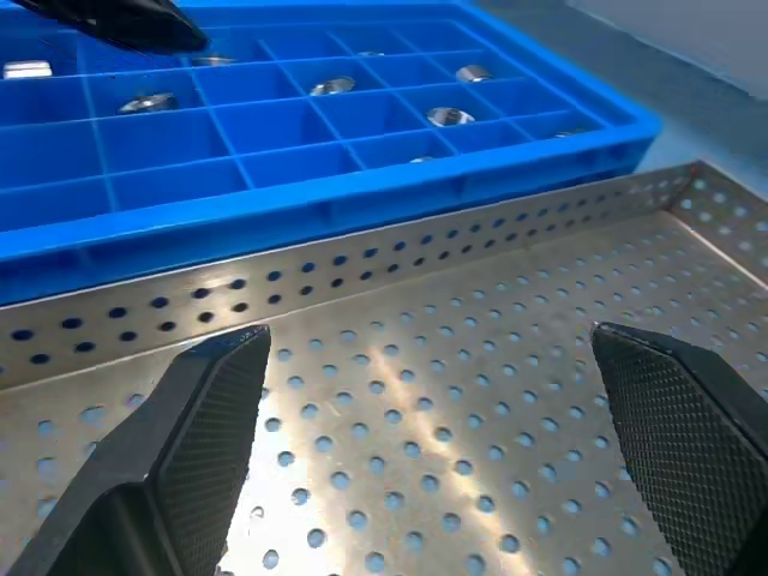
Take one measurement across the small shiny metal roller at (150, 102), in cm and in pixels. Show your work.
True size ≈ 3.2 cm
Edges: (123, 105), (177, 100)
Apparent size = √((177 - 123)² + (105 - 100)²) = 54 px
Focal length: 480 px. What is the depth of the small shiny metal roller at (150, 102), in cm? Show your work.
Distance from the camera = focal length · true size / apparent size = 480 · 3.2 / 54 = 28.4 cm
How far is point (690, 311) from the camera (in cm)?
28.0
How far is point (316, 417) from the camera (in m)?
0.198
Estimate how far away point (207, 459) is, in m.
0.068
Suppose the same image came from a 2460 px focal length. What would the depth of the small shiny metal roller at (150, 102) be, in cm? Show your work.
Distance from the camera = focal length · true size / apparent size = 2460 · 3.2 / 54 = 145.8 cm
